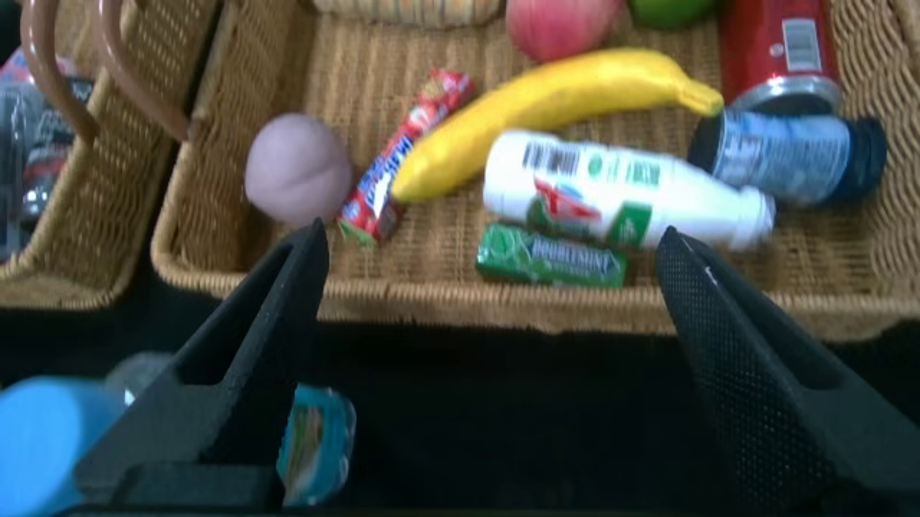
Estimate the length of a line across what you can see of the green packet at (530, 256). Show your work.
Physical span ≈ 8.2 cm
Endpoints: (479, 248), (625, 272)
Apparent span = √((625 − 479)² + (272 − 248)²) = 148 px
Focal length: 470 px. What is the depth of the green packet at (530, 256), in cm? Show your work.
Depth = focal length × physical span ÷ apparent span = 470 × 8.2 ÷ 148 = 26.0 cm
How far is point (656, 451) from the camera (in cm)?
24.3
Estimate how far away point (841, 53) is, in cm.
28.5
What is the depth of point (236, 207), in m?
0.303
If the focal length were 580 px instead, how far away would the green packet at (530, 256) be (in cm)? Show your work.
Depth = focal length × physical span ÷ apparent span = 580 × 8.2 ÷ 148 = 32.1 cm
